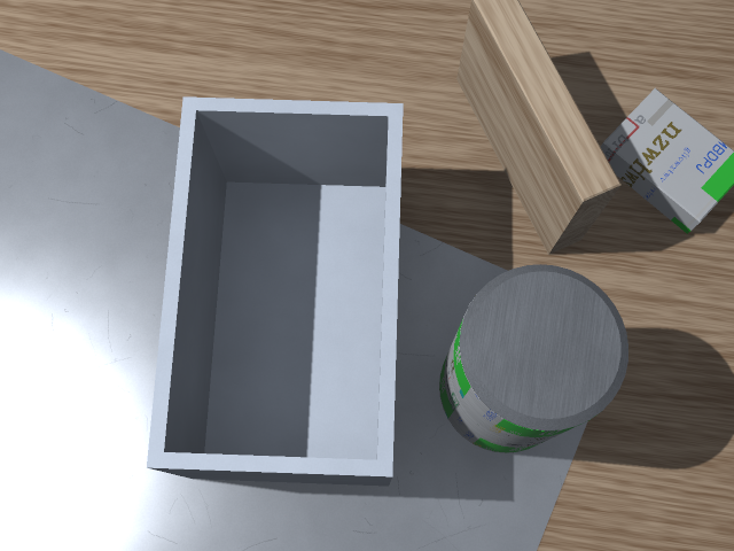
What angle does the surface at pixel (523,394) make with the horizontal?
0°.
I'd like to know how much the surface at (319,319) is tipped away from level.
0°.
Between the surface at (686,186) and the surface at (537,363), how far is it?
18 centimeters.
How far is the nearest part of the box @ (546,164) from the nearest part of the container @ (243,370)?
6 centimeters.
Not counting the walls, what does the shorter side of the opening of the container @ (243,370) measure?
9 centimeters.
